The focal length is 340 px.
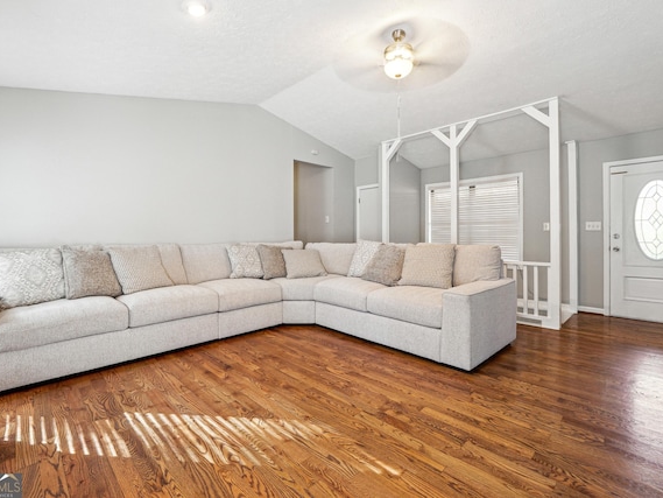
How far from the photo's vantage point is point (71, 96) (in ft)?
10.9

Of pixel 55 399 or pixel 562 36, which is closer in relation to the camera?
pixel 55 399

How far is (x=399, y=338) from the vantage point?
292 centimetres

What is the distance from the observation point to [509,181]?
4955 mm

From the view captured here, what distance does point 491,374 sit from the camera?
250cm

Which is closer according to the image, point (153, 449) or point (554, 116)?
point (153, 449)

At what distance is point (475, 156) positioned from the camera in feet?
16.9

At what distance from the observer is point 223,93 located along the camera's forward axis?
159 inches

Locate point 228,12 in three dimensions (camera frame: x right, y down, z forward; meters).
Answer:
(-0.75, -1.73, 2.49)

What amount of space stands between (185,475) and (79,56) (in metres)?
3.21

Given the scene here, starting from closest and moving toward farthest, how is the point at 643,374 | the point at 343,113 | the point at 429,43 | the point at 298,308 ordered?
the point at 643,374
the point at 429,43
the point at 298,308
the point at 343,113

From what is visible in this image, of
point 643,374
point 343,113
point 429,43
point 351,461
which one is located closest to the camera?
point 351,461

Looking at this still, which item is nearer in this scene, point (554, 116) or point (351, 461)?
point (351, 461)

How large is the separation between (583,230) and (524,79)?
2.21 metres

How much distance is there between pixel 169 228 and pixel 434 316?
3070mm

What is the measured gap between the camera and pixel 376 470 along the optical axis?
4.87 feet

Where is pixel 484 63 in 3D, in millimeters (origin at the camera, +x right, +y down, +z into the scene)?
(1418, -1728, 3257)

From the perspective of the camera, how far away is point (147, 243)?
12.5 feet

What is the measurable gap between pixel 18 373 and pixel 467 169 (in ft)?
18.3

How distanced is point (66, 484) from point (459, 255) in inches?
125

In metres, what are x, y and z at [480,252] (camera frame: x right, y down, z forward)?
(1.37, 0.03, 3.23)

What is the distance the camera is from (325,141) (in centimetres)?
561

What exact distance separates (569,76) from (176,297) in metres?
4.07
